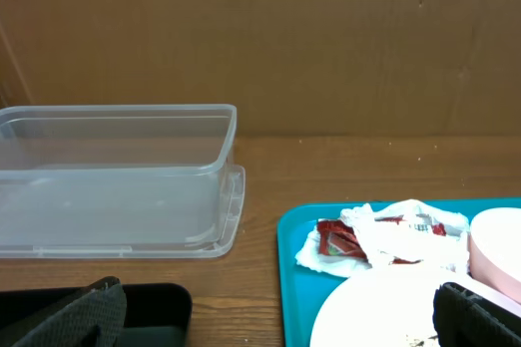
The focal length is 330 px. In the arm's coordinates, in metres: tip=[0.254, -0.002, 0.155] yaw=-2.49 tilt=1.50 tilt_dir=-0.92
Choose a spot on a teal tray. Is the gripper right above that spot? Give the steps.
Teal tray: at (307, 285)
Where the gripper would land: below the image
Error right in the image: about 0.028 m
Error up in the image: about 0.147 m
Image right, in the arm's axes = (cos(yaw), sin(yaw)) = (cos(-2.49), sin(-2.49)) = (-0.795, -0.606)
Image up, in the arm's axes = (-sin(yaw), cos(yaw)) = (0.606, -0.795)
Move = error right * image right + error up * image up = 0.028 * (-0.795, -0.606) + 0.147 * (0.606, -0.795) = (0.067, -0.134) m
Target = tip + move = (0.254, -0.002) + (0.067, -0.134) = (0.321, -0.136) m
Length of the move = sqrt(0.067^2 + (-0.134)^2) = 0.150 m
Lined up (within 0.02 m)? 0.150 >= 0.02, so no
